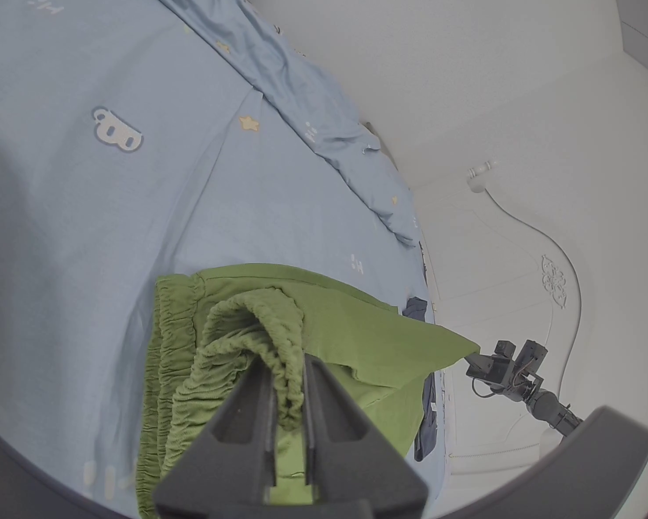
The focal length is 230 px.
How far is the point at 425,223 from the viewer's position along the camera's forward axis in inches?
48.20

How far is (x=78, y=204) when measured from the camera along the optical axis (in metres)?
0.094

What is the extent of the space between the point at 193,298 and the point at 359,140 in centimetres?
57.8

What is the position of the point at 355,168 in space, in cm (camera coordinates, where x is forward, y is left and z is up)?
(54.0, -8.2, 22.2)

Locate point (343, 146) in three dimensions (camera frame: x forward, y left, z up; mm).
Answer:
(498, -52, 261)

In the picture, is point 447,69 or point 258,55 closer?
point 258,55

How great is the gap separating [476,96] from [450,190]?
76.9 cm

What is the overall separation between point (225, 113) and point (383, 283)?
18.32 inches

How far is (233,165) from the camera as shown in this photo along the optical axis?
0.769 feet

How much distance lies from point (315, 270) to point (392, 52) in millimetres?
1442

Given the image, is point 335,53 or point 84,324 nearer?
point 84,324

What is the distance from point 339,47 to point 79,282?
1.521 meters

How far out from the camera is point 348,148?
51.0 cm

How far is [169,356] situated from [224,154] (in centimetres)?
21.4

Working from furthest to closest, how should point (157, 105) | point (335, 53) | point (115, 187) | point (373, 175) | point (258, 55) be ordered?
1. point (335, 53)
2. point (373, 175)
3. point (258, 55)
4. point (157, 105)
5. point (115, 187)

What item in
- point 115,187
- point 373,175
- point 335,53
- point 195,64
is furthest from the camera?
point 335,53

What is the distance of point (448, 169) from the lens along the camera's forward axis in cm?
128.8

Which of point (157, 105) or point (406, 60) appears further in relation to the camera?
point (406, 60)

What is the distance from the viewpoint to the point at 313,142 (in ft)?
1.405

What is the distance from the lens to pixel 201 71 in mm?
224

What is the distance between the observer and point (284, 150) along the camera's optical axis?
345mm

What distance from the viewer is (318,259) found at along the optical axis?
0.328 m

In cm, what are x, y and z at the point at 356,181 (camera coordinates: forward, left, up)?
(55.4, -8.4, 19.3)
